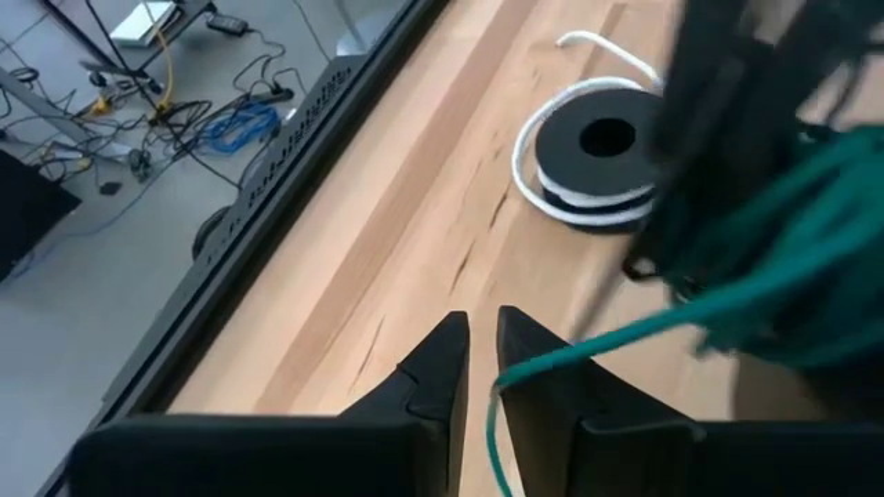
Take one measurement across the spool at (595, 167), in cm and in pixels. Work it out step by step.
True size ≈ 7.0 cm
Opposite edges: (593, 232), (599, 91)
Apparent size = √((599 − 593)² + (232 − 91)²) = 141 px
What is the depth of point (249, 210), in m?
0.281
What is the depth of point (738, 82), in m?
0.051
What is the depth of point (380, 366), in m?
0.219
